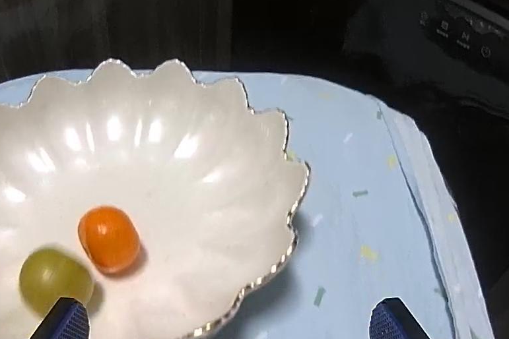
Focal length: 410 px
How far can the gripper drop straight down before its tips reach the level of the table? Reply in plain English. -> The tips are 12.5 cm up.
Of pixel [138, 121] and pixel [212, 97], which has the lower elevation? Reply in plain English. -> It's pixel [138, 121].
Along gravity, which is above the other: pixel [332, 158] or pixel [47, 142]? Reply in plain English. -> Pixel [47, 142] is higher.
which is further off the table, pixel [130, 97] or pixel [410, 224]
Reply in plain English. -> Pixel [130, 97] is higher.
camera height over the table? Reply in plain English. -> It's 24.2 cm up.
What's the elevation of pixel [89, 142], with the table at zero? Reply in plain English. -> It's 1.9 cm up.
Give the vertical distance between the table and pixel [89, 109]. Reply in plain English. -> Its height is 4.0 cm.
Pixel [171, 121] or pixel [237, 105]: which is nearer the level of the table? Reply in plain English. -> Pixel [171, 121] is lower.
